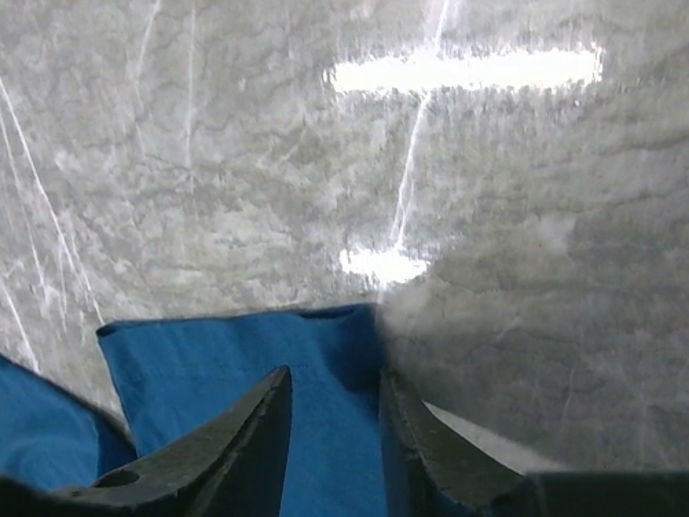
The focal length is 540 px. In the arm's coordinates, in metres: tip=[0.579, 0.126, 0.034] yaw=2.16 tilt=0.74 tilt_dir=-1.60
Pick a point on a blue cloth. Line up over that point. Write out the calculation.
Blue cloth: at (179, 373)
Going straight down, the gripper lands at: (354, 364)
Gap right in the image ~ -0.091 m
Gap up in the image ~ -0.039 m
Image right, in the arm's axes = (cos(yaw), sin(yaw)) = (cos(2.16), sin(2.16)) = (-0.556, 0.831)
Image up, in the arm's axes = (-sin(yaw), cos(yaw)) = (-0.831, -0.556)
Move = gap right * image right + gap up * image up = -0.091 * (-0.556, 0.831) + (-0.039) * (-0.831, -0.556) = (0.083, -0.054) m
Target = tip + move = (0.579, 0.126) + (0.083, -0.054) = (0.662, 0.072) m
Distance to move = sqrt(0.083**2 + (-0.054)**2) = 0.099 m
Lined up before moving (within 0.02 m)? 0.099 >= 0.02, so no
